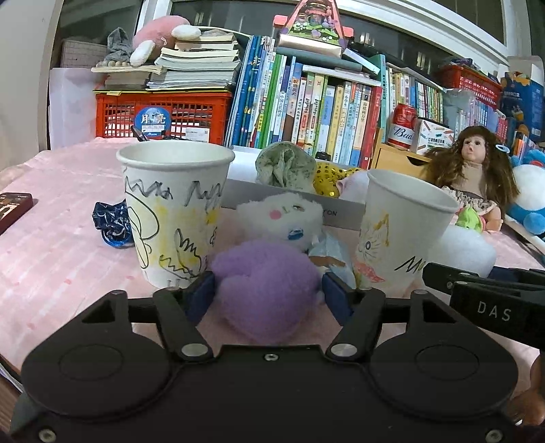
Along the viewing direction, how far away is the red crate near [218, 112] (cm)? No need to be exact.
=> Approximately 54 cm.
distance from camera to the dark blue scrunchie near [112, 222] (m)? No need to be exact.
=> About 0.18 m from the camera.
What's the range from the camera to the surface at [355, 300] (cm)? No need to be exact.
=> 10 cm or so.
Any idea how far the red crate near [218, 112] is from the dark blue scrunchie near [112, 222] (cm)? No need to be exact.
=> roughly 43 cm
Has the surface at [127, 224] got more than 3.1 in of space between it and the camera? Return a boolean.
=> True
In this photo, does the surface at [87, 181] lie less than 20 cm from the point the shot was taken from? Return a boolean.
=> False
